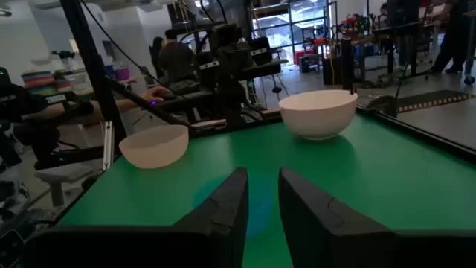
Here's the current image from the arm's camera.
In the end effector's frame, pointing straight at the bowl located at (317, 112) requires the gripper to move down.
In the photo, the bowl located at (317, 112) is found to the right of the gripper.
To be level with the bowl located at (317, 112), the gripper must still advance 39.4 centimetres.
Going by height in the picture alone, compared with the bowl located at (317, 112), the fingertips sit lower.
